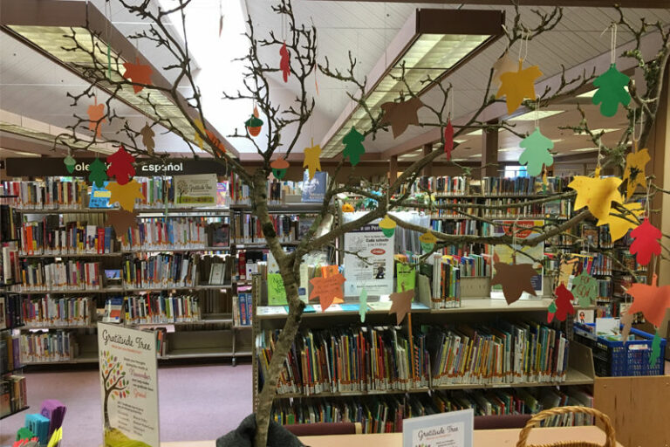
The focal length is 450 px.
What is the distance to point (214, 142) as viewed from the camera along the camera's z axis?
3.78ft

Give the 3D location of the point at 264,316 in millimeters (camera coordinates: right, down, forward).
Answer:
(-433, 573, 2801)

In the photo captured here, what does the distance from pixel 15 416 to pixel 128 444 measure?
4.00 m

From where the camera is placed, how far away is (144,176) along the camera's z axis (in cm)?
570

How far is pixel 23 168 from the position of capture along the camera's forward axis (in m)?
5.68

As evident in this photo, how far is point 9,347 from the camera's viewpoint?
363 centimetres

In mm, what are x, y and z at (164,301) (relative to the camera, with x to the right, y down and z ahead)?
(-1982, 907, 5277)

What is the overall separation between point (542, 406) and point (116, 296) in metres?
4.77

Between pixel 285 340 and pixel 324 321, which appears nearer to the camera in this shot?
pixel 285 340

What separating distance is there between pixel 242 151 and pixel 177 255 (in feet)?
36.6

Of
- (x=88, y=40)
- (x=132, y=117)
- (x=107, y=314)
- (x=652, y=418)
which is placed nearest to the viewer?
(x=652, y=418)

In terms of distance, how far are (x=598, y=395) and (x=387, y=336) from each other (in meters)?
1.35

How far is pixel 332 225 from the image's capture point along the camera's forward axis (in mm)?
4043

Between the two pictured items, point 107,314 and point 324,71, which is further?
point 107,314

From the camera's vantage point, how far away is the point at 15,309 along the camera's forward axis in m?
3.65

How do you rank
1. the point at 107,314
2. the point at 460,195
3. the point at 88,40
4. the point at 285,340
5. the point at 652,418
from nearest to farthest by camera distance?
the point at 285,340 → the point at 652,418 → the point at 88,40 → the point at 107,314 → the point at 460,195

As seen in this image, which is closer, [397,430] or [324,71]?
[324,71]

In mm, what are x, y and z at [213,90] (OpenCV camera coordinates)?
(-3852, -4211, 14375)

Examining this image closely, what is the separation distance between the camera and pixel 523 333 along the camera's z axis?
114 inches

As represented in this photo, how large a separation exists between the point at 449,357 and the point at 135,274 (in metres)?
3.86

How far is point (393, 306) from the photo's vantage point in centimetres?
122

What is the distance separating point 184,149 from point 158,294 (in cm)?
1099

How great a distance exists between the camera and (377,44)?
23.5 feet
